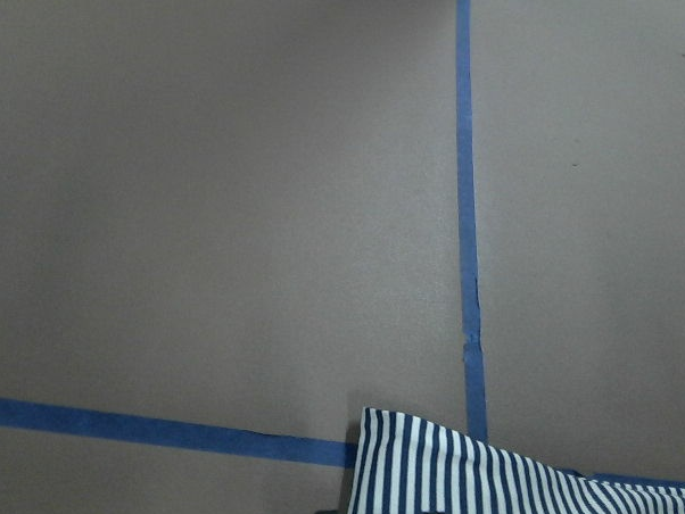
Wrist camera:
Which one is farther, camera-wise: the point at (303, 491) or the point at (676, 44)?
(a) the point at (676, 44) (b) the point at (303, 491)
a
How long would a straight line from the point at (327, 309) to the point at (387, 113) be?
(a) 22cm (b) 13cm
b
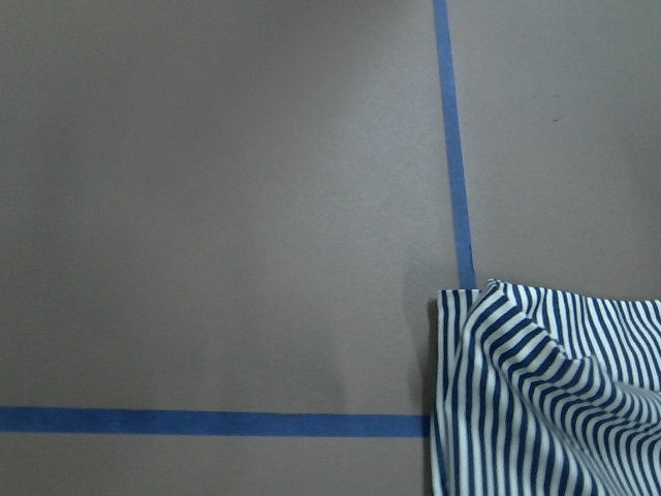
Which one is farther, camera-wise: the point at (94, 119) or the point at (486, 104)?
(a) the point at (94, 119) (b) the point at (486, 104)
b
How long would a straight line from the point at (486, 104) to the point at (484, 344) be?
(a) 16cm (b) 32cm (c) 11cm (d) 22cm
a
